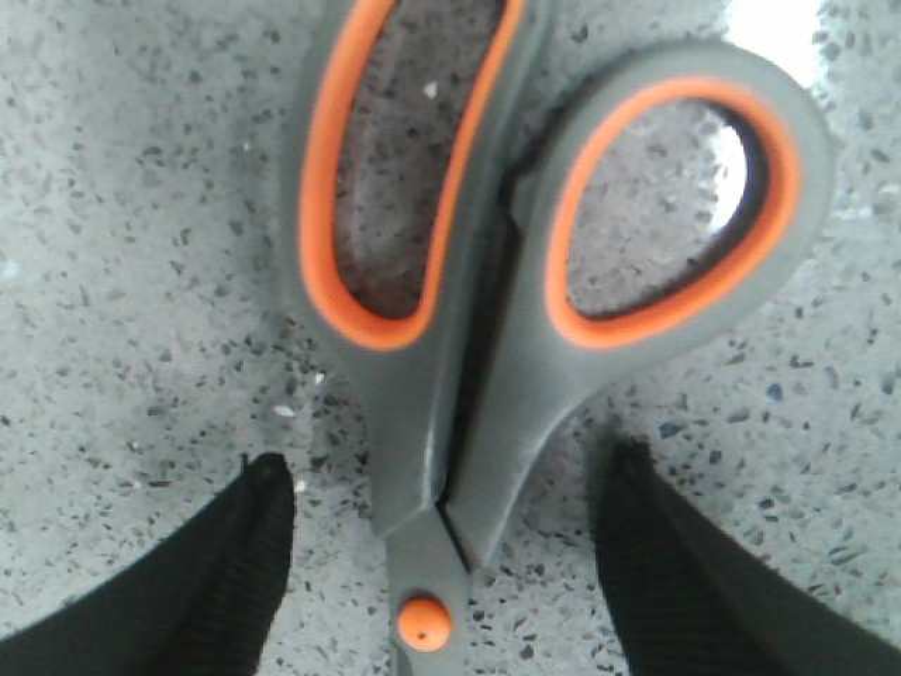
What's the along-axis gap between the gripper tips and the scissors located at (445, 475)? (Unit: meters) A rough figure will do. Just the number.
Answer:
0.01
